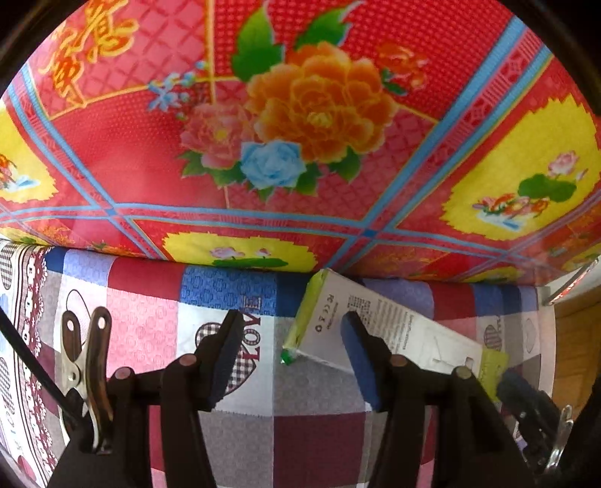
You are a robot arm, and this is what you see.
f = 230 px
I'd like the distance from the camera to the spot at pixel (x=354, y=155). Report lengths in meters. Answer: 0.069 meters
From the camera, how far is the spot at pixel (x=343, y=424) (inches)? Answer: 5.6 inches
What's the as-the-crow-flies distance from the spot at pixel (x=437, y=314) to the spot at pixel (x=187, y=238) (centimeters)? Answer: 22.3 centimeters
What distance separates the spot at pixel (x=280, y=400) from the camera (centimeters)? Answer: 14.6 centimeters
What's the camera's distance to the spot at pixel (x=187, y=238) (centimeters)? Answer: 13.4 centimeters
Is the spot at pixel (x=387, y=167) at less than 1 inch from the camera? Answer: no
